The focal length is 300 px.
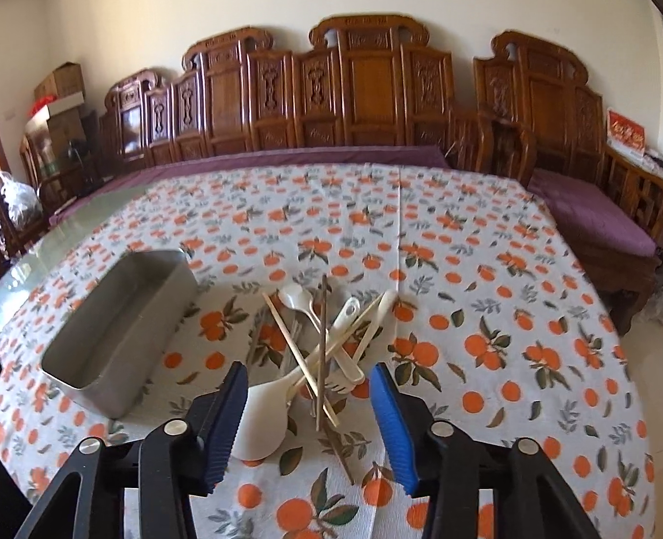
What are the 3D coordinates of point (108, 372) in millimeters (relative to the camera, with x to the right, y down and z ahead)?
(-187, 83, 192)

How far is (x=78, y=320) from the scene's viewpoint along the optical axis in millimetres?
257

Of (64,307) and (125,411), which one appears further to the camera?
(64,307)

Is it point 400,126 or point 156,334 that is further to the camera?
point 400,126

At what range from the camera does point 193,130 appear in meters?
1.352

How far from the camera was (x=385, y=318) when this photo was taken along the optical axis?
294 mm

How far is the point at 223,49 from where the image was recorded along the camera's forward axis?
1.128 metres

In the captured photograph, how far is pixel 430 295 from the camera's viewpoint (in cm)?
31.9

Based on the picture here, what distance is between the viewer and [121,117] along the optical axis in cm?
139.0

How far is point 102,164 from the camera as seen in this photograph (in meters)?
1.535

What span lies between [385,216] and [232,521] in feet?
1.433

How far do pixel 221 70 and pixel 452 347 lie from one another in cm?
155.3

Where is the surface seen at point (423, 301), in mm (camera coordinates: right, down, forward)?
(99, 33, 312)

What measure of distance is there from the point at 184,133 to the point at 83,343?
1.462 meters

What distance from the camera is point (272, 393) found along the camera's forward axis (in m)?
0.204

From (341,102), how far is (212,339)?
3.952 ft

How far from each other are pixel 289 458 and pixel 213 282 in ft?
0.799

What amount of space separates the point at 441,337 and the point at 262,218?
343mm

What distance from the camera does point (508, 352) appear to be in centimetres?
24.9

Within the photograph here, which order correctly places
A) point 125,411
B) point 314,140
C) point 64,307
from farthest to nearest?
point 314,140, point 64,307, point 125,411

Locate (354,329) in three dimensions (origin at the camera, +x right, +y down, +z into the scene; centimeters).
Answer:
(2.2, 5.5, 27.6)

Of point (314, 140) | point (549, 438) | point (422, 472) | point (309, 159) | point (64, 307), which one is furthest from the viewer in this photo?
point (314, 140)

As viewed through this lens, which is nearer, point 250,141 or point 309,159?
point 309,159
